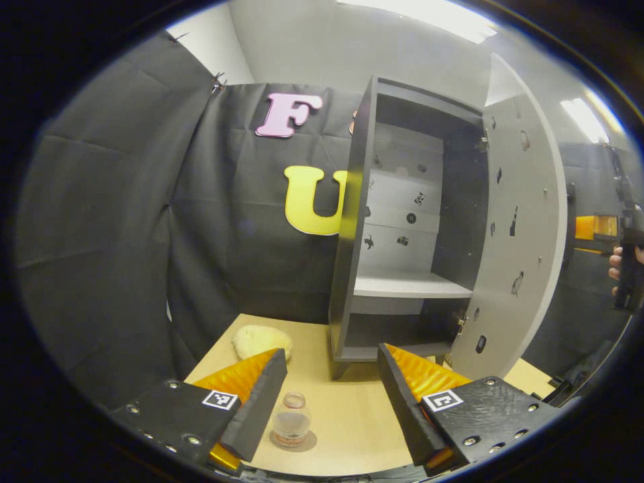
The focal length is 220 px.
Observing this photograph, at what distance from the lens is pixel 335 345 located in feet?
1.510

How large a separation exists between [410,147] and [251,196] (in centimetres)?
64.0

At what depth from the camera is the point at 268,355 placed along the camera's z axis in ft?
0.409

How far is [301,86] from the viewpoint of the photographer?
2.686ft

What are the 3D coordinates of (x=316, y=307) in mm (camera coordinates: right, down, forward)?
(-25, 308, 844)

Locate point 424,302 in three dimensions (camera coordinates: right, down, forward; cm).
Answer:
(36.9, 25.3, 68.6)

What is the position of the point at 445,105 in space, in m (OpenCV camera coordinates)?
(0.333, -0.431, 0.404)

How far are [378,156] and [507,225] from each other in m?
0.495

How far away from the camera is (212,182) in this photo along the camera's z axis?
2.509 ft

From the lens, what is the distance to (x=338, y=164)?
832 mm

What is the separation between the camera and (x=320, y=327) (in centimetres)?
81.8

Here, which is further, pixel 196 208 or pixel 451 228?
pixel 196 208

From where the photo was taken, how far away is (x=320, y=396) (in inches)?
16.35

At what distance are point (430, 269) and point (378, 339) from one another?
1.172 ft

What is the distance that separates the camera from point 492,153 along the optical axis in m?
0.377

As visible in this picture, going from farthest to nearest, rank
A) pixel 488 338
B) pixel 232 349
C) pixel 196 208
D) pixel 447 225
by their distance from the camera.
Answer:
pixel 196 208 → pixel 447 225 → pixel 232 349 → pixel 488 338

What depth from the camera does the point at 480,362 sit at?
317 mm

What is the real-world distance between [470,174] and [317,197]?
1.825 ft

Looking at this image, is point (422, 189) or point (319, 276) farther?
point (319, 276)

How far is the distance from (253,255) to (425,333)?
679 millimetres

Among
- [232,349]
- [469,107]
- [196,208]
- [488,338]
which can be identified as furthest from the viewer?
[196,208]

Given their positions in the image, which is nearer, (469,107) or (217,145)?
(469,107)

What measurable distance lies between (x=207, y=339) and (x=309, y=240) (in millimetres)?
711
